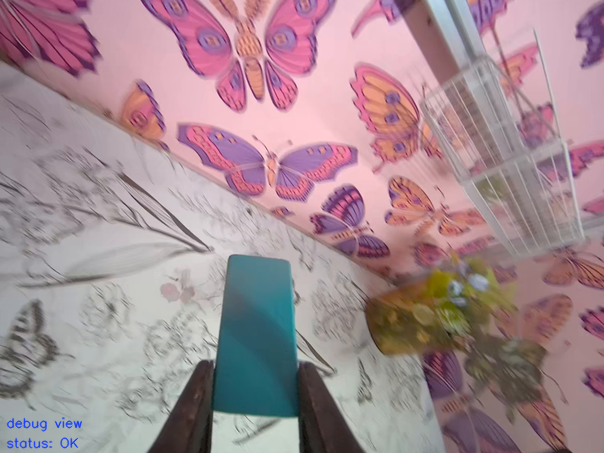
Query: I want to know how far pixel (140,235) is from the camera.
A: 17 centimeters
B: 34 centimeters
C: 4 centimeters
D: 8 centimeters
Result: B
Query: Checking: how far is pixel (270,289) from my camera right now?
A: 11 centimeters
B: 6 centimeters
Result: A
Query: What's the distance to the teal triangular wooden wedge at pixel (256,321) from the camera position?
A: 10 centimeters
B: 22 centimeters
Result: A
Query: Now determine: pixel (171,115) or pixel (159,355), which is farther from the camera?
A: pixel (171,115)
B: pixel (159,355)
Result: A
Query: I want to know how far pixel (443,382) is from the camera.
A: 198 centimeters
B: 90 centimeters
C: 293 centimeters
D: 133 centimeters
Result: B
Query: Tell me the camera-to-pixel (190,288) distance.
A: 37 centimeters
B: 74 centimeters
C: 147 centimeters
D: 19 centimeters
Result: A
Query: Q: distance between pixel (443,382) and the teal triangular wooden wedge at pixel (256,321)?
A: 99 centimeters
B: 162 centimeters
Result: A
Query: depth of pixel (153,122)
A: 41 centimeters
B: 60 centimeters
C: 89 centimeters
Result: A
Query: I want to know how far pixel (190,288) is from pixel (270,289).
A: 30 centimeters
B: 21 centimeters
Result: A
